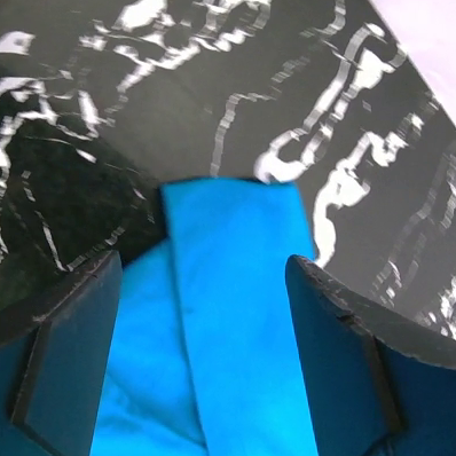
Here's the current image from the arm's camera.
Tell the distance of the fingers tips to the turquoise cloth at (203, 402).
Around 79 mm to the turquoise cloth at (203, 402).

